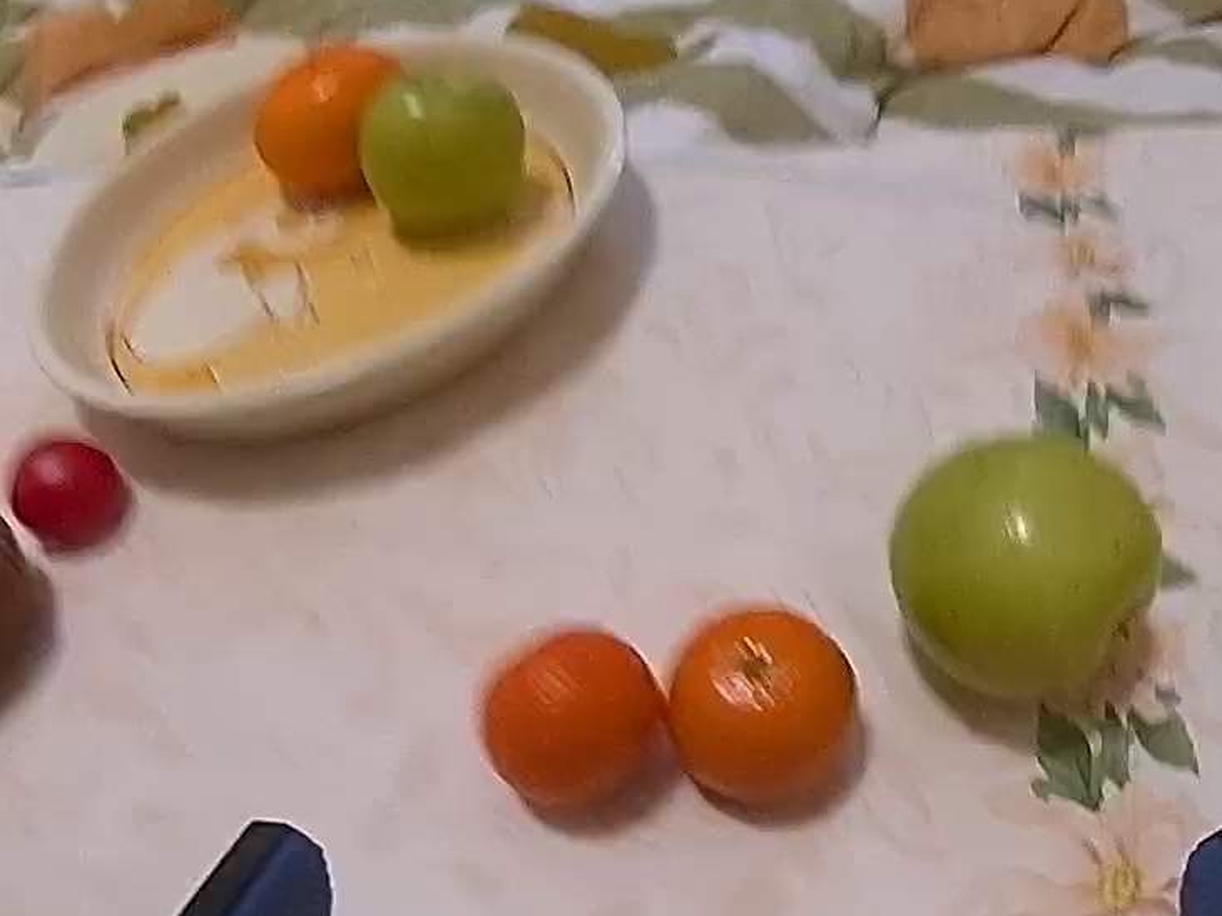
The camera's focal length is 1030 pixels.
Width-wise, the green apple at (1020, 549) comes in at 4.9 centimeters.
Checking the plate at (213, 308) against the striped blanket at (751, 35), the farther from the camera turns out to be the striped blanket.
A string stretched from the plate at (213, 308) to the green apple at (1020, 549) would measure 25.8 centimeters.
